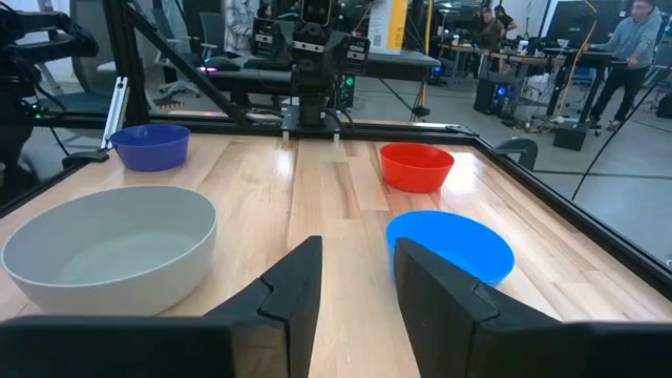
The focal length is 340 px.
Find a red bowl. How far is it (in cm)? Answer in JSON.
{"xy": [423, 171], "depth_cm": 50.4}
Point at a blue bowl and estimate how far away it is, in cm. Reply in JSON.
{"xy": [160, 153], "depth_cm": 52.3}
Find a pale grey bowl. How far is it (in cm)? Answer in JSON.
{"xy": [108, 256], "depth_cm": 33.3}
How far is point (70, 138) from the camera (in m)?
0.726
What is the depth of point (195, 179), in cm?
52.3
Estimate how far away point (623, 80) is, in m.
3.735
